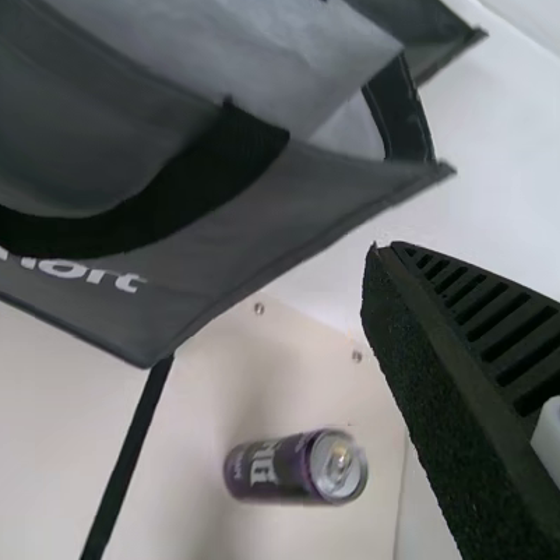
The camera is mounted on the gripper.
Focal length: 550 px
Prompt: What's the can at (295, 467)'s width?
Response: Best guess: 5.6 centimeters.

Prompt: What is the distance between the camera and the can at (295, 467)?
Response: It's about 43.1 centimeters away.

